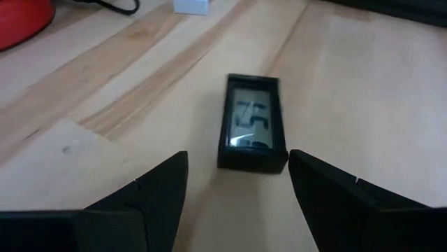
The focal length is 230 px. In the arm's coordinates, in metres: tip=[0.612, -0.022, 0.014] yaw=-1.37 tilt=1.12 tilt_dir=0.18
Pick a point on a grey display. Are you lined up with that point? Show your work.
Grey display: pixel (253, 133)
Where the gripper would land if lowered vertically: (244, 171)
Offset right in the picture: about 0.005 m
Offset up in the picture: about 0.017 m
Picture right, in the arm's axes = (cos(yaw), sin(yaw)) = (cos(-1.37), sin(-1.37)) = (0.199, -0.980)
Picture up, in the arm's axes = (-sin(yaw), cos(yaw)) = (0.980, 0.199)
Move = offset right * picture right + offset up * picture up = 0.005 * (0.199, -0.980) + 0.017 * (0.980, 0.199) = (0.018, -0.002) m
Target = tip + move = (0.612, -0.022) + (0.018, -0.002) = (0.630, -0.024) m
Distance to move = sqrt(0.018^2 + (-0.002)^2) = 0.018 m
Lined up (within 0.02 m)? 0.018 < 0.02, so yes
